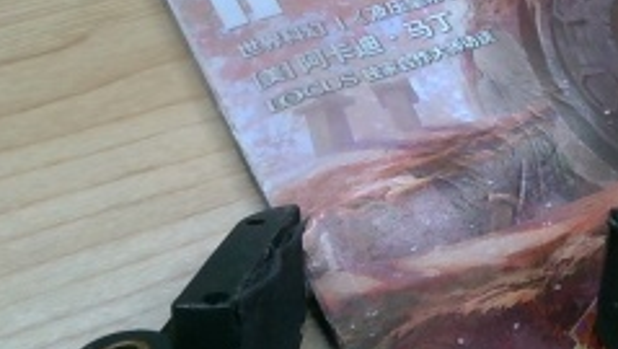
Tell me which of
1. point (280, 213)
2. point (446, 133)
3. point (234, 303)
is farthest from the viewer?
point (446, 133)

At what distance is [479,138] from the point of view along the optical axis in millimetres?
112

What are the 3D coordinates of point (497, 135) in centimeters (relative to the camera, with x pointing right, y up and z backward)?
(3.9, 0.8, -11.2)

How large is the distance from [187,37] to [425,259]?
83 mm

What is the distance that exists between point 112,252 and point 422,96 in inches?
2.76

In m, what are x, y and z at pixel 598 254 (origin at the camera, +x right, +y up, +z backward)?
(0.052, -0.014, -0.094)

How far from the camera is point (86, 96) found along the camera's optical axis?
0.138 m

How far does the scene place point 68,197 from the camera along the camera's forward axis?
123mm

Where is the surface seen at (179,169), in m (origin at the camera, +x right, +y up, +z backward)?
(-0.027, 0.001, -0.126)

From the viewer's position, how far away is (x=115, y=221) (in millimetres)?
120

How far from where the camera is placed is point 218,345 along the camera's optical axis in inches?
2.65

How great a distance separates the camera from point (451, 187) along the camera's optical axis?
0.103m

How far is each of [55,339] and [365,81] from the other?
78mm

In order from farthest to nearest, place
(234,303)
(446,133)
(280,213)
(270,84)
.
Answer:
(270,84) > (446,133) > (280,213) > (234,303)

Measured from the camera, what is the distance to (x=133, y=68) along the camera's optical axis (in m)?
0.142

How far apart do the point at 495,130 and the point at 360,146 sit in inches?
1.14

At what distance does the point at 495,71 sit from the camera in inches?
4.95

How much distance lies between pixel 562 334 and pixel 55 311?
3.58 inches

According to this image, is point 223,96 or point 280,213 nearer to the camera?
point 280,213

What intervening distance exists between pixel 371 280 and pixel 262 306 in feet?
0.084

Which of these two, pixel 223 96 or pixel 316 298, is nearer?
pixel 316 298

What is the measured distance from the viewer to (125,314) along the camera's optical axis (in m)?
0.109

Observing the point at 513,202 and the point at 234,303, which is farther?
the point at 513,202
